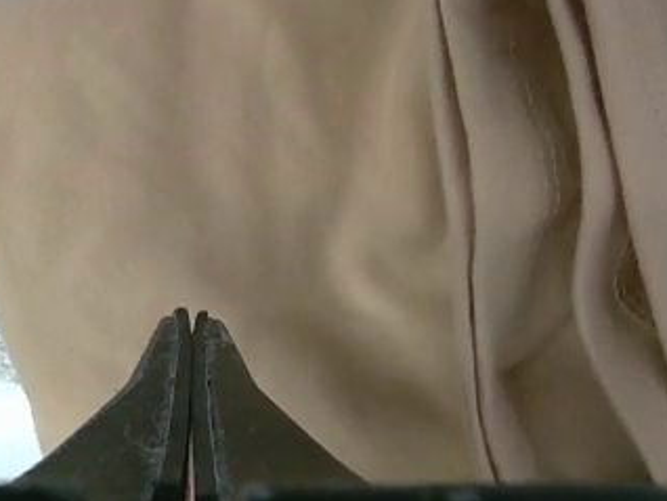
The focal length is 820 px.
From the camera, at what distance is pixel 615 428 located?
162 mm

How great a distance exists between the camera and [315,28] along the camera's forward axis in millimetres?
179

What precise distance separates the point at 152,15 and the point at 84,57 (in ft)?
0.056

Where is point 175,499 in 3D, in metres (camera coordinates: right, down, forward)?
(-0.015, 0.024, 0.077)

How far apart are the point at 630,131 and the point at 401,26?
0.198 ft

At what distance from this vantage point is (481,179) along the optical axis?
134 mm

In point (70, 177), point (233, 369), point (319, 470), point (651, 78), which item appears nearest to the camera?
point (319, 470)

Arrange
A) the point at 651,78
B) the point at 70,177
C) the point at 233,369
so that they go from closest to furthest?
the point at 233,369, the point at 651,78, the point at 70,177

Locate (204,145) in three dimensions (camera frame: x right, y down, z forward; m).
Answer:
(-0.028, -0.023, 0.175)

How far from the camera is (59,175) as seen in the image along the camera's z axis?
16.5cm

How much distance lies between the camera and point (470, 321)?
13.6 cm

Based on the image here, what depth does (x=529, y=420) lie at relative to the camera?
0.525 ft

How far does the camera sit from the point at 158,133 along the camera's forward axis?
0.171m

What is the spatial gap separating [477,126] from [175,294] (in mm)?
73

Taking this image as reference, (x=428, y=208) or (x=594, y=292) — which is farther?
(x=428, y=208)

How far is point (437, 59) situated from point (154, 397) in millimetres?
70

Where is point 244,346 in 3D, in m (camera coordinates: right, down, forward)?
(-0.019, 0.021, 0.175)

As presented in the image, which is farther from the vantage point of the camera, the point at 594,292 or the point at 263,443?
the point at 594,292

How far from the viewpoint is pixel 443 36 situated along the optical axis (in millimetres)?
135

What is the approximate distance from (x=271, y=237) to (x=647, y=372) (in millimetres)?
78

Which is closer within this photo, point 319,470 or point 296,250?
point 319,470

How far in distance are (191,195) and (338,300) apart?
0.040 metres

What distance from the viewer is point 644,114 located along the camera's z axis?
140 millimetres
